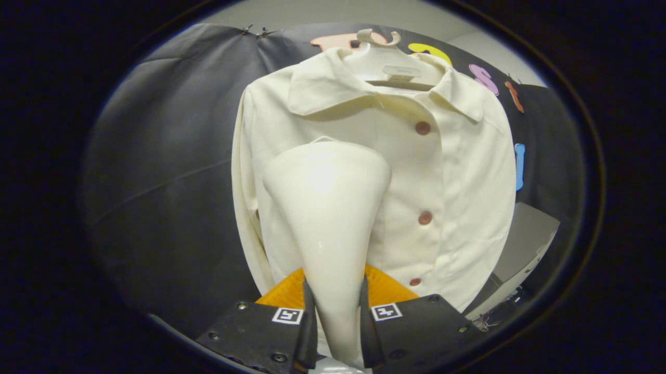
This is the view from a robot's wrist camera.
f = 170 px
Can you tell me whether pixel (x=398, y=242) or pixel (x=336, y=307) is closer to the camera?
Pixel (x=336, y=307) is closest.

how far is it the cream button-up shirt @ (x=458, y=171) to pixel (x=208, y=243)
I'd say 44.3 centimetres.

What's the length of the vector from pixel (x=357, y=291) to pixel (x=336, y=307)?
Looks like 2.1 centimetres.

I need to know which of pixel (x=382, y=108) and pixel (x=208, y=243) is farther from the camera.
That would be pixel (x=208, y=243).

